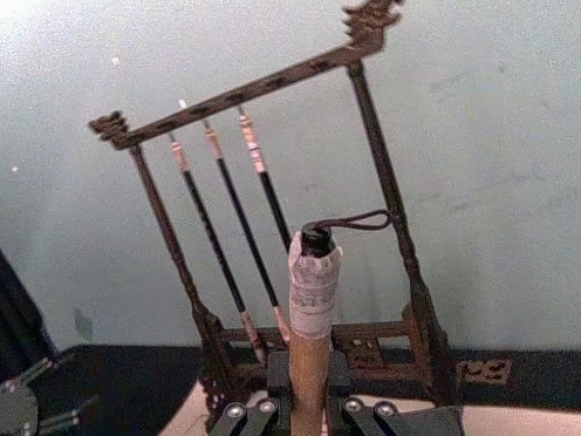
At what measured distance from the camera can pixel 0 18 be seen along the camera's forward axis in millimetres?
672

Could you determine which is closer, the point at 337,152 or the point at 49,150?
the point at 337,152

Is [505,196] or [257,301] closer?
[505,196]

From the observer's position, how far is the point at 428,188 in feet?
1.541

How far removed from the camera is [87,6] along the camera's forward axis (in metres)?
0.586

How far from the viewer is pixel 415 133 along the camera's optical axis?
17.86 inches

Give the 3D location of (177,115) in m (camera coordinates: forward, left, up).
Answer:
(0.425, 0.104, 0.095)

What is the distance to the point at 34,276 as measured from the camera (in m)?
0.942

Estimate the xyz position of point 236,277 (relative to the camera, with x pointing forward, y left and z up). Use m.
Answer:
(0.658, 0.078, -0.085)

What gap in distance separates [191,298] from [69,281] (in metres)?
0.492

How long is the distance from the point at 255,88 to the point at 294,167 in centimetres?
16.9

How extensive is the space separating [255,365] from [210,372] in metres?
0.055

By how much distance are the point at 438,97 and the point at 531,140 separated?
0.292ft

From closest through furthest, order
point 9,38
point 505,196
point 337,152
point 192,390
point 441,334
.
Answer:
point 441,334 → point 505,196 → point 337,152 → point 192,390 → point 9,38

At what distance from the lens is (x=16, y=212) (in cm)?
87.4

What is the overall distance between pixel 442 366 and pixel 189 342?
49.0 centimetres

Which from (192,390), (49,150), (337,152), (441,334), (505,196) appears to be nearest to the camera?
(441,334)

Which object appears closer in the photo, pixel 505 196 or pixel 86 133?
pixel 505 196

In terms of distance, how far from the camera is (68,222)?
80.5 centimetres

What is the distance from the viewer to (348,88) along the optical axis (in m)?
0.467

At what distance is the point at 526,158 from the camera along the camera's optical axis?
1.361 feet

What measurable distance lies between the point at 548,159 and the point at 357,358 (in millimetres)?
251

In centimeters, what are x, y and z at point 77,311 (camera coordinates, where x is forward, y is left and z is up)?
(91.6, 42.6, -18.7)
